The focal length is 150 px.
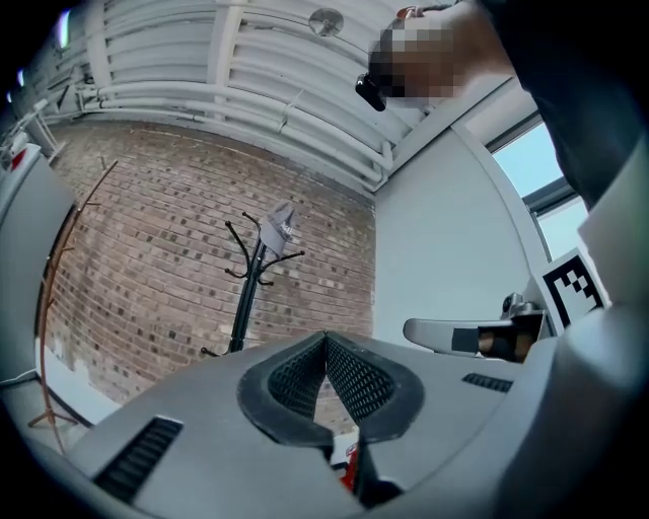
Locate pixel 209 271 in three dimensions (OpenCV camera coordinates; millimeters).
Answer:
(-657, 74, 756)

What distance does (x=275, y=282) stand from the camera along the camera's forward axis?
92.2 cm

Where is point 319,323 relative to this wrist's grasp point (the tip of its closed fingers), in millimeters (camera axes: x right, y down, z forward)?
(-37, 385, 863)

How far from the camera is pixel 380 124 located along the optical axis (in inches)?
45.60

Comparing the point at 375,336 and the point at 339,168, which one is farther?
the point at 339,168

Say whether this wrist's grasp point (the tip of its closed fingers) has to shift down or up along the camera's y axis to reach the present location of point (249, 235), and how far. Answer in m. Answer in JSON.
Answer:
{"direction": "up", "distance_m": 0.200}

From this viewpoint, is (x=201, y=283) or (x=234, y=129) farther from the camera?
(x=234, y=129)

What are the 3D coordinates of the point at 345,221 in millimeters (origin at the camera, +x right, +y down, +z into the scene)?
(190, -333, 1355)

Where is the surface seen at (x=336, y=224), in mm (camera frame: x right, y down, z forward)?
(102, -290, 1294)

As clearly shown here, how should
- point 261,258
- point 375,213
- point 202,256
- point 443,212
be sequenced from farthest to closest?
point 375,213 > point 443,212 > point 202,256 > point 261,258

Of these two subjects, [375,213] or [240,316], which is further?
[375,213]

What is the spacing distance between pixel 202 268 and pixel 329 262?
839mm

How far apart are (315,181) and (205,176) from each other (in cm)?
93.2

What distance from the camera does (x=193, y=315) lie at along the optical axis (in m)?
0.651

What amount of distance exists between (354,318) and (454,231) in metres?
0.948

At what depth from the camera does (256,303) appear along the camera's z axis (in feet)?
2.731

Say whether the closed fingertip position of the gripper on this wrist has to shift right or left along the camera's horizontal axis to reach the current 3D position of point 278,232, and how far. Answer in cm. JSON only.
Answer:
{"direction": "left", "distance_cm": 17.3}

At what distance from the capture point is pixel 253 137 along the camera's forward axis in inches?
43.74

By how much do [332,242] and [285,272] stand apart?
0.451m

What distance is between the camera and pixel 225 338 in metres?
0.698

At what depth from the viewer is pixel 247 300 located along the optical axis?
0.570 metres

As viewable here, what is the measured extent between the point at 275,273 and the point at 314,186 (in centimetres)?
88.0

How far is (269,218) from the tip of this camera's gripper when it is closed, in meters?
0.507

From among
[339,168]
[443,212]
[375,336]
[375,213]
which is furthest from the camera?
[375,213]

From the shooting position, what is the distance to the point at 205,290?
2.358 feet

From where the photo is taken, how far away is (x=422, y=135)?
1041mm

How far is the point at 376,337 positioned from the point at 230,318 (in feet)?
3.431
